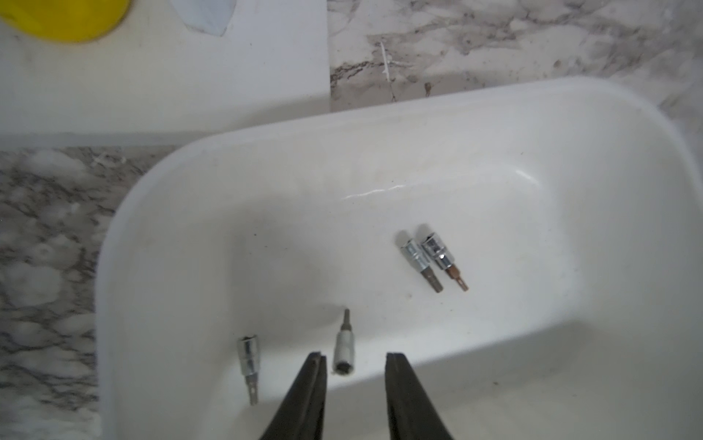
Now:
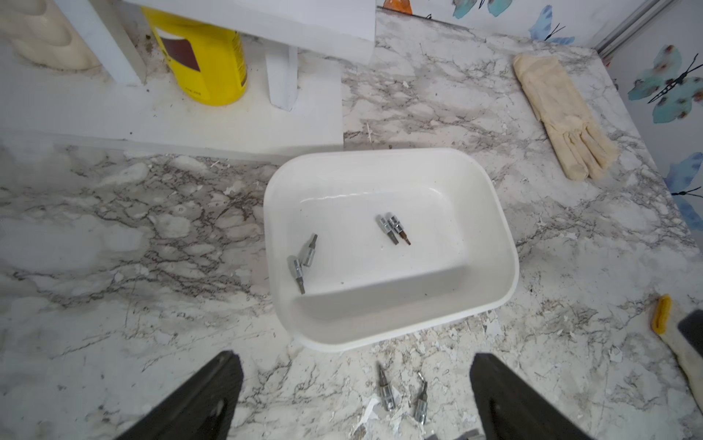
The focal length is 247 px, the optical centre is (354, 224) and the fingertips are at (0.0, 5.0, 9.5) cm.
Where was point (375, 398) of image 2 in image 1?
out of view
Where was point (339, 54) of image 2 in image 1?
out of view
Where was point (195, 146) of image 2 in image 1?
[49, 131]
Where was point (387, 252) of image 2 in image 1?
[420, 307]
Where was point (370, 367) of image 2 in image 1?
out of view
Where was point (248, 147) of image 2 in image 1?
[148, 123]
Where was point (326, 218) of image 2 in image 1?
[302, 248]
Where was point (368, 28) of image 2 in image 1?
out of view
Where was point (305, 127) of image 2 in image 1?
[254, 65]
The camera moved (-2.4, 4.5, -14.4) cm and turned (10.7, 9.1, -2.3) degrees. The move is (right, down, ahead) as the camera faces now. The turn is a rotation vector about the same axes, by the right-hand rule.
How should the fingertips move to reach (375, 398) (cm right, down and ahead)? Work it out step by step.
Same point in image 1: out of view, so can't triangulate
Depth by eye ≈ 24.4 cm
Right of the camera ≈ 2.1 cm
Down from the camera ≈ 16.1 cm
Offset = (right, down, depth) - fingertips = (2.1, 16.1, 24.4) - (0.0, 5.0, 9.5) = (2.1, 11.1, 14.9) cm
Between the fingers? no
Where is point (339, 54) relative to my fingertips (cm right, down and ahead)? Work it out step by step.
Same point in image 1: out of view, so can't triangulate
Depth by eye ≈ 16.5 cm
Right of the camera ≈ -1.0 cm
Down from the camera ≈ -10.6 cm
Offset = (right, down, depth) - fingertips = (-1.0, -10.6, 16.5) - (0.0, 5.0, 9.5) = (-1.0, -15.6, 7.0) cm
Between the fingers? no
